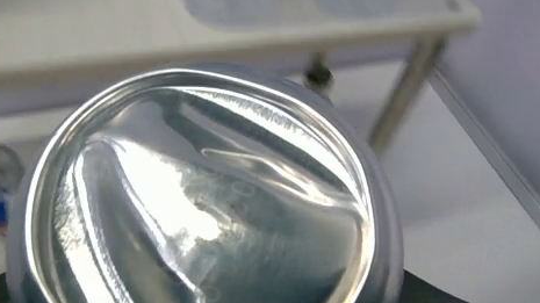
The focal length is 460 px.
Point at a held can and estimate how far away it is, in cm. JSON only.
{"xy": [200, 281], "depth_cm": 7.4}
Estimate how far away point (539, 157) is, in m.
0.724
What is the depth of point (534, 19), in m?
0.686
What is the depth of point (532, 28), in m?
0.691
